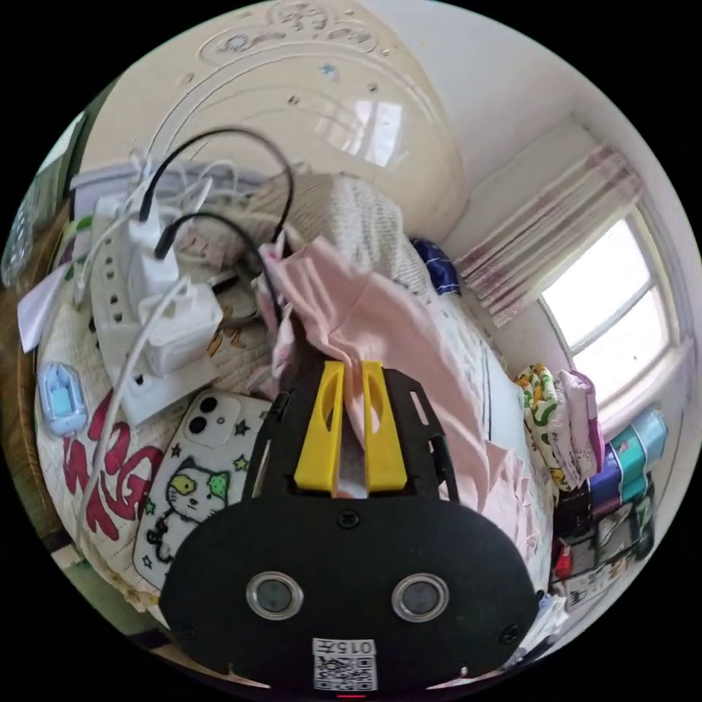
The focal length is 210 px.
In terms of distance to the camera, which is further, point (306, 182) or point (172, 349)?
point (306, 182)

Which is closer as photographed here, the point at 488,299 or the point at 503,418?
the point at 503,418

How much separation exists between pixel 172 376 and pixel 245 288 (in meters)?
0.250

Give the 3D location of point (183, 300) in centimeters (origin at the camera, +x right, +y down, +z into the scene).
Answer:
(-13.8, -4.7, 13.0)

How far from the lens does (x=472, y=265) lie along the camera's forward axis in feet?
6.501

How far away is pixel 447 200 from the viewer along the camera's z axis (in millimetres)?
1431

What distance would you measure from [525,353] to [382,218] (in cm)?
249.9

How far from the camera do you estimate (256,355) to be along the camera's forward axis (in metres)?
0.306

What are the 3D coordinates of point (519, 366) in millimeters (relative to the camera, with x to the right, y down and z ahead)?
(2035, 97, 2034)

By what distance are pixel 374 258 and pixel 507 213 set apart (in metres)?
2.446

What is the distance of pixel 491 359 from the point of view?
1.586 meters

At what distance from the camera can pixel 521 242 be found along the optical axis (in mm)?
1564

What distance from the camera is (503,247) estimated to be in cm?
170.7

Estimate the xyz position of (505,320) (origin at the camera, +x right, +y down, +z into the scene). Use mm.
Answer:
(1711, -426, 1917)

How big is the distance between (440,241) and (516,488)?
8.133 ft

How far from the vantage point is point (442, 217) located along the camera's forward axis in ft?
5.358

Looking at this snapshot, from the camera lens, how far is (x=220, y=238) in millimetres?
292

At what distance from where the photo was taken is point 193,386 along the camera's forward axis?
0.651 ft

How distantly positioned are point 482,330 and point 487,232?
1.167m

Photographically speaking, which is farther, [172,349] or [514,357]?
[514,357]

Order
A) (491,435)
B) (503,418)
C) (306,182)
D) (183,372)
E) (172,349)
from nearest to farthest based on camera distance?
1. (172,349)
2. (183,372)
3. (306,182)
4. (491,435)
5. (503,418)

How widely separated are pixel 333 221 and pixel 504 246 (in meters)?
2.371

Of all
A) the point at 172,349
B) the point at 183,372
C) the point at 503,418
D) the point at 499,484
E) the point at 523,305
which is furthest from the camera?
the point at 523,305
